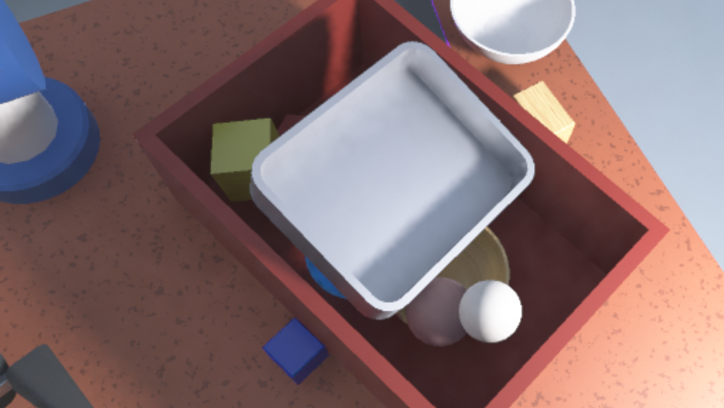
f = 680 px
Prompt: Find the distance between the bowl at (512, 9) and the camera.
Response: 80.0 cm

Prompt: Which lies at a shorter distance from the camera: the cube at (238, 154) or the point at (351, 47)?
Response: the cube at (238, 154)

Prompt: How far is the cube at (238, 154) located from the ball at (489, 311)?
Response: 26.1 cm

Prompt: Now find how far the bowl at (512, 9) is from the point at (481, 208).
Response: 31.1 cm

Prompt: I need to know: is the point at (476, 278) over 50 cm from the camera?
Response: yes

